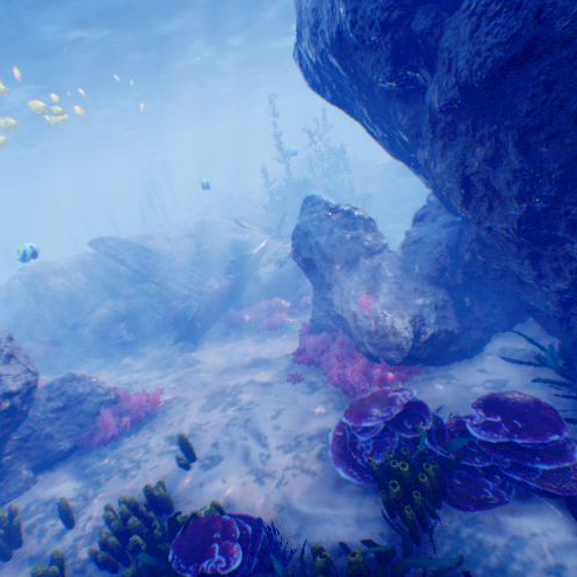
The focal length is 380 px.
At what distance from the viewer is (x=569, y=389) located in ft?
18.4

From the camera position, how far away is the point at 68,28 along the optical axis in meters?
16.1

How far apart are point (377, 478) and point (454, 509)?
98 cm

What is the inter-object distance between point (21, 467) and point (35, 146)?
36838mm

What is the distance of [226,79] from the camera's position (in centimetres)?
3275

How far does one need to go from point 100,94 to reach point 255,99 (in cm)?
2461

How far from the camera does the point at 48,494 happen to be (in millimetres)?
7291

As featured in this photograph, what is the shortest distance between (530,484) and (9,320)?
18997 millimetres

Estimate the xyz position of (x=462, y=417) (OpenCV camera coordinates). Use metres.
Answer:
(2.44, 1.81, 5.41)

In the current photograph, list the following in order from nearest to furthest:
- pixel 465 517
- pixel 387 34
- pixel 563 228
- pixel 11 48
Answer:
pixel 465 517 → pixel 563 228 → pixel 387 34 → pixel 11 48

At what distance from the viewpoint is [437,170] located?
20.0ft

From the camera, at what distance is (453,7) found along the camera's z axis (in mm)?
5042

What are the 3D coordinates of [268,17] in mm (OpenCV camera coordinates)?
(-1214, -16151, 21977)

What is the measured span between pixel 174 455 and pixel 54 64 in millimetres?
21328

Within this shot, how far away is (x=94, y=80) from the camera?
2303cm

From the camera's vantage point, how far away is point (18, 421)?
750 cm

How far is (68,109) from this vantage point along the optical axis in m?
27.1

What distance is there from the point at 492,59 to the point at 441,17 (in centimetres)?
131

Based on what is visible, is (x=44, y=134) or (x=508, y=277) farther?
(x=44, y=134)

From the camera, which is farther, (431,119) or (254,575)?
(431,119)

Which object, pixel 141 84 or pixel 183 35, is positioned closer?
pixel 183 35

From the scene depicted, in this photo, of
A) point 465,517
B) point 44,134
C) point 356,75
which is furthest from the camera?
point 44,134

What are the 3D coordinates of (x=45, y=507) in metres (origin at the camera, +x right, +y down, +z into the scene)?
(-4.55, 4.07, 6.99)
